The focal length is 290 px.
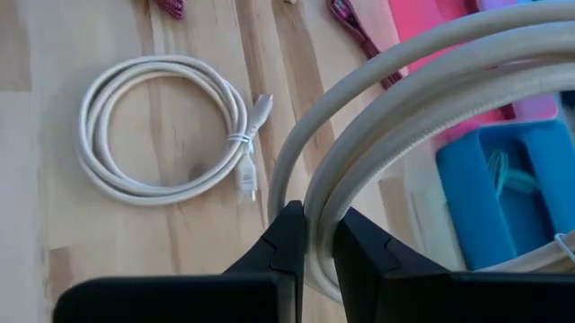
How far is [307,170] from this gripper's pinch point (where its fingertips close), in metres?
0.200

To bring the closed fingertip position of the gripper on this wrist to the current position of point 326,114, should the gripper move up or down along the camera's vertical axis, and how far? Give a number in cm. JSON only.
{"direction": "up", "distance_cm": 3.2}

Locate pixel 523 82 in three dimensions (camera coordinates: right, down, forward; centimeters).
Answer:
(5.2, -1.8, 6.6)

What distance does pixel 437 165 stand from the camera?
382mm

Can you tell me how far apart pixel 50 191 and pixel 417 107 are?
0.265 metres

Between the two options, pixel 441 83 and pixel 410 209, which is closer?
pixel 441 83

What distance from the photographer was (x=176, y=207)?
25.1 cm

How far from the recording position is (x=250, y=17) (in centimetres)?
32.8

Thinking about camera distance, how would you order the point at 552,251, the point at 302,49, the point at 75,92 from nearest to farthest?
the point at 552,251 < the point at 75,92 < the point at 302,49

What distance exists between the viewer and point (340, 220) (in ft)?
0.285

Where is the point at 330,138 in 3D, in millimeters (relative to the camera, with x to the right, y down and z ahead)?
(42, -26, 329)

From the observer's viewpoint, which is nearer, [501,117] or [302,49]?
[302,49]

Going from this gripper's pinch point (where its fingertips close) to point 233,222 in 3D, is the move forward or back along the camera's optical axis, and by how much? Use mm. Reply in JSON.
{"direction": "forward", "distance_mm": 157}

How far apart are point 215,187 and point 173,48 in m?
0.144

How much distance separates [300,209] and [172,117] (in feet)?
0.705

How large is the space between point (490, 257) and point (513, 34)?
342 millimetres

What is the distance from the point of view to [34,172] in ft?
0.720

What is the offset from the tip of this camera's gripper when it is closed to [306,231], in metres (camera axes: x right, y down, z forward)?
(-0.006, 0.004, -0.015)

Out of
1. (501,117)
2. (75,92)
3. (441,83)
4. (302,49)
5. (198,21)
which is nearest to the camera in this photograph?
(441,83)

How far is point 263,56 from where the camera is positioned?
0.322 m

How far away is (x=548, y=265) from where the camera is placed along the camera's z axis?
0.115 metres

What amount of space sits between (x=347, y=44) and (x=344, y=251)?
348 mm

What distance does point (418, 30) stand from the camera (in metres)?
0.382

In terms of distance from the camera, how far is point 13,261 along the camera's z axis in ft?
0.666

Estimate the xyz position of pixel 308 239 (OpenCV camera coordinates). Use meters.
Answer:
(0.005, 0.024, 0.090)

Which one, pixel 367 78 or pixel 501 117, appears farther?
pixel 501 117

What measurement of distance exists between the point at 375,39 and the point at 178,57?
26.2 cm
